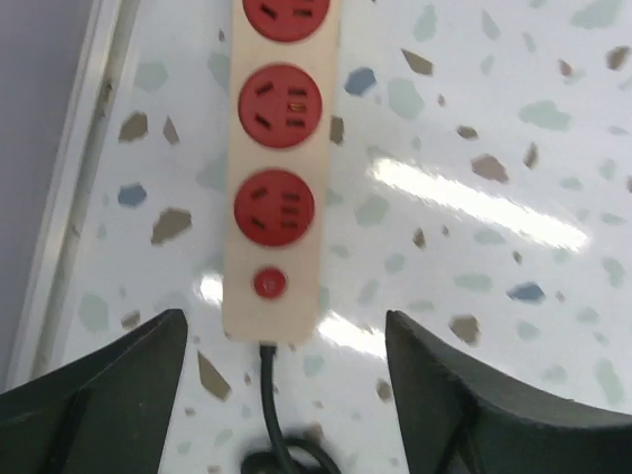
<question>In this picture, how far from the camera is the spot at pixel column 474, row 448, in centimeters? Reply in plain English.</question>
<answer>Its depth is about 7.4 centimeters.</answer>
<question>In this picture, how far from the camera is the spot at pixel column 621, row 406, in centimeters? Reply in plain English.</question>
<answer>Its depth is about 25.5 centimeters.</answer>
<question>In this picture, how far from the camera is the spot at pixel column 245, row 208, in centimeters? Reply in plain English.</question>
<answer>Its depth is about 19.9 centimeters.</answer>
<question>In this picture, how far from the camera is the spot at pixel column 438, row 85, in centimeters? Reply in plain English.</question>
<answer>Its depth is about 22.0 centimeters.</answer>
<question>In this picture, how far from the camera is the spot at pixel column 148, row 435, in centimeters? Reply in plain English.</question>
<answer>Its depth is about 10.9 centimeters.</answer>
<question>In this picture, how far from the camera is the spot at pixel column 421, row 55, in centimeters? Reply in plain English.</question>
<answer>Its depth is about 21.7 centimeters.</answer>
